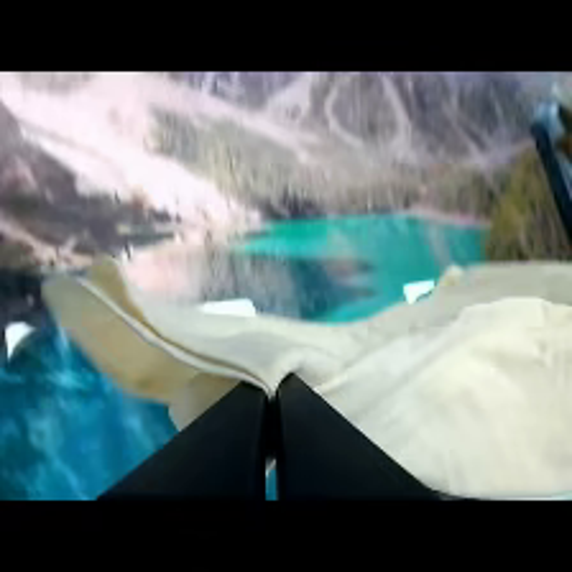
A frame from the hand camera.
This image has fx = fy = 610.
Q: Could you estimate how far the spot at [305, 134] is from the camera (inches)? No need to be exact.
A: 27 inches
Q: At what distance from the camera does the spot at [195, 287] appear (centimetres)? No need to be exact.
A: 57 centimetres
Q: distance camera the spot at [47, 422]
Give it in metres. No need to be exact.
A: 0.47 metres
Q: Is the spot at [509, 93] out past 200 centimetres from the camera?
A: no
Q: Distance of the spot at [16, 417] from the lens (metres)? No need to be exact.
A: 0.46 metres
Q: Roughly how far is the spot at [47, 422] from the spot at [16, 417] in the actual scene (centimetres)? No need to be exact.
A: 2 centimetres
